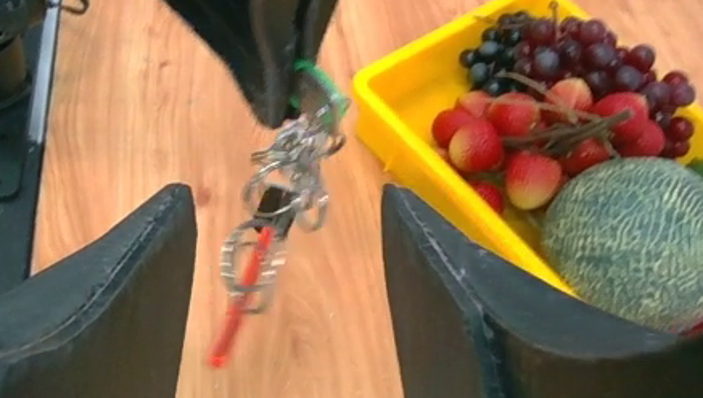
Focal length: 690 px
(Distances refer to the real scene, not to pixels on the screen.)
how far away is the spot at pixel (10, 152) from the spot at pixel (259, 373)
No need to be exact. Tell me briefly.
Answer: ~23 centimetres
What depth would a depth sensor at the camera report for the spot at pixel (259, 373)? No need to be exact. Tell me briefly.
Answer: 45 centimetres, roughly.
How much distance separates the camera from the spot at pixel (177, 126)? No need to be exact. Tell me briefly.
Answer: It's roughly 53 centimetres from the lens.
